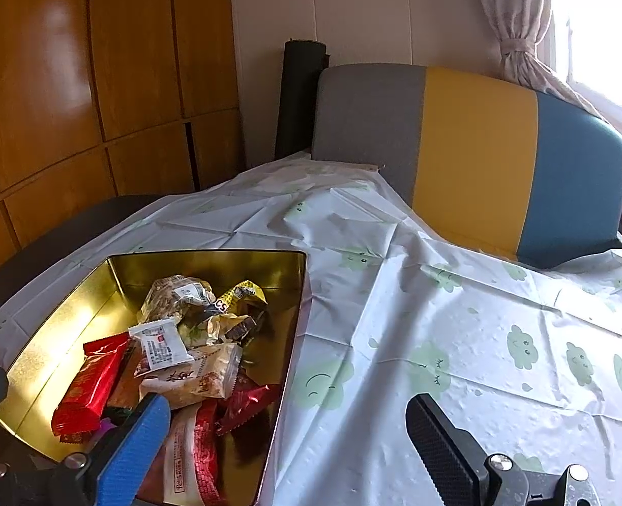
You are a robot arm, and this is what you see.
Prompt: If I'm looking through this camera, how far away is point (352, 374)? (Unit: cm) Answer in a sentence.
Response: Point (352, 374) sits 26.0 cm from the camera.

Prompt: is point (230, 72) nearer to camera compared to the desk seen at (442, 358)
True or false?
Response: false

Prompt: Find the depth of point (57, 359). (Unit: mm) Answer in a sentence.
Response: The range from the camera to point (57, 359) is 254 mm.

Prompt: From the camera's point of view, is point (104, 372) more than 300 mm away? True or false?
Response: false

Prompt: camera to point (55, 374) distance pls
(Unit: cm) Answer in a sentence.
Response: From the viewpoint of this photo, point (55, 374) is 24.1 cm away.

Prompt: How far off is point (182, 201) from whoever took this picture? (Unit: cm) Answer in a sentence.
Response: In camera coordinates, point (182, 201) has a depth of 67.2 cm.

